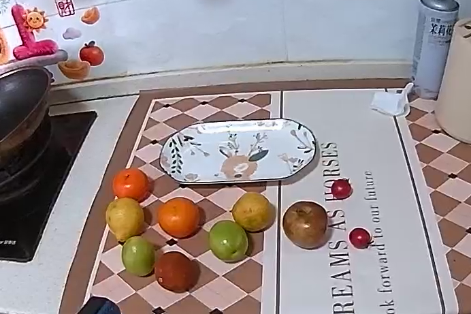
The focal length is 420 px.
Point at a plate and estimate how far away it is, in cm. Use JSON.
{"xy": [286, 164], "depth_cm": 72.5}
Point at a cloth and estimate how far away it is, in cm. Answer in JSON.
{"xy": [347, 297], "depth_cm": 55.4}
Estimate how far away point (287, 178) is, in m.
0.712
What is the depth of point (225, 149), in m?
0.761
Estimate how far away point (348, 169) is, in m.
0.722
